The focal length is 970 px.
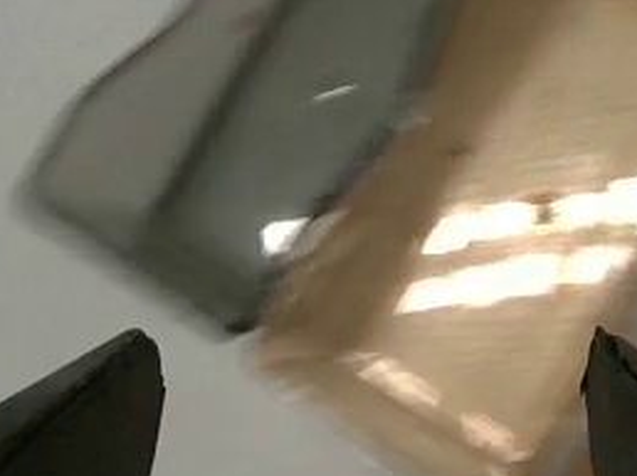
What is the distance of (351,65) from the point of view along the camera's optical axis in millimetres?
325

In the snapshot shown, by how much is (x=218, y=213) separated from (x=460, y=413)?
106 millimetres

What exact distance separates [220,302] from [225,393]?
31mm

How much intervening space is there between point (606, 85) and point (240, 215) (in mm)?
128

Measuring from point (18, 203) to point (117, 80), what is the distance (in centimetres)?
5.7

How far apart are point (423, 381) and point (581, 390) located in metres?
0.050

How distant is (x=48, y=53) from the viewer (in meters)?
0.363

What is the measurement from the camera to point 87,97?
0.356m

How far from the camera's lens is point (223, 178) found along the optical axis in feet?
1.102

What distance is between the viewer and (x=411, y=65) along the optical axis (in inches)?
12.40

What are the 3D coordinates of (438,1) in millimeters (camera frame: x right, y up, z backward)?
(39, 77, -314)

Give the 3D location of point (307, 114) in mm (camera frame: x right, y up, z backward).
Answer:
(-3, 42, -329)

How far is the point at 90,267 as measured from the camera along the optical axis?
0.347 meters

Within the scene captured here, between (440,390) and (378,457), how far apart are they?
0.096 ft

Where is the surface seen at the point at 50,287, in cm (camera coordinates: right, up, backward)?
(-9.4, -1.7, -35.1)

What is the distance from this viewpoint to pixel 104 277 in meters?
0.345

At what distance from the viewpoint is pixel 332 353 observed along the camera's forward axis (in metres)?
0.317

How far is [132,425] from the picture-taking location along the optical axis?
138 mm
